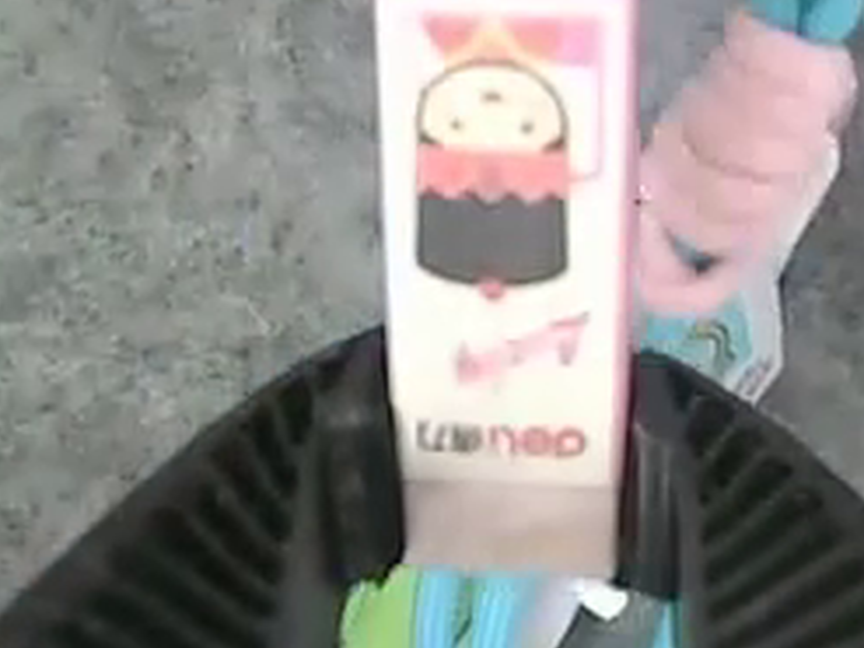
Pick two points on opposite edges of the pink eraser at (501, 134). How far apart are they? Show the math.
Physical size ≈ 1.7 cm
Opposite edges: (379, 134), (634, 134)
Size in the image = 634 - 379 = 255 px
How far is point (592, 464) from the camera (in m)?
0.118
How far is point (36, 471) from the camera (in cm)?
20.4
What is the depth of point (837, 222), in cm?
20.9
